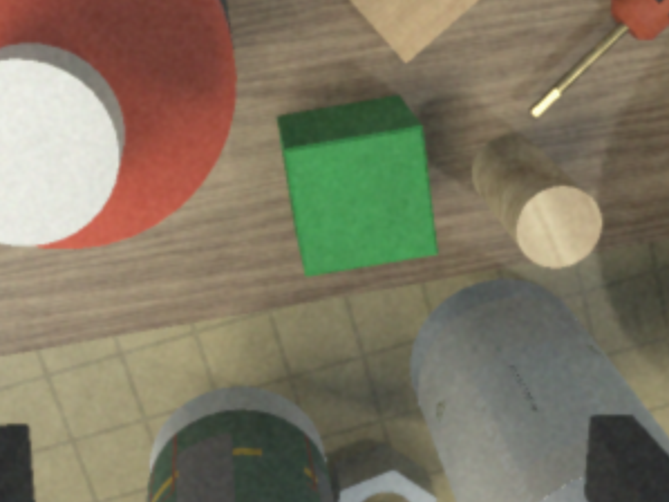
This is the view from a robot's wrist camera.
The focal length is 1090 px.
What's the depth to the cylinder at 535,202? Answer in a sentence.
That's 29.9 centimetres.
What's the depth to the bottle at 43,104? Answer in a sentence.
That's 16.4 centimetres.
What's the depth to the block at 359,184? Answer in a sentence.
That's 30.5 centimetres.
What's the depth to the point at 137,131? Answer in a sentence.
That's 19.0 centimetres.
